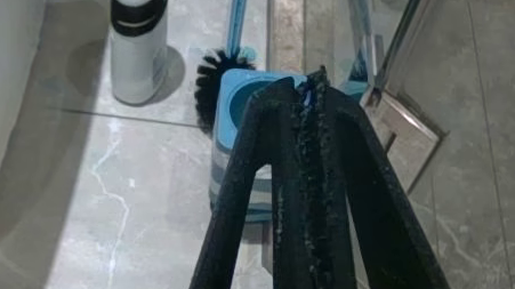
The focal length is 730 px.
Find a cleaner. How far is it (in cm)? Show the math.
Location: (137, 15)
Endpoints: (110, 0), (168, 2)
Size in the image = √((168 - 110)² + (2 - 0)²) = 58 px
Actual size ≈ 6.3 cm
Depth = focal length × actual size / size in the image = 730 × 6.3 / 58 = 79.3 cm
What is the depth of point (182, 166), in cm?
87.9
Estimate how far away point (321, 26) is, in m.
0.953
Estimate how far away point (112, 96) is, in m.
0.918
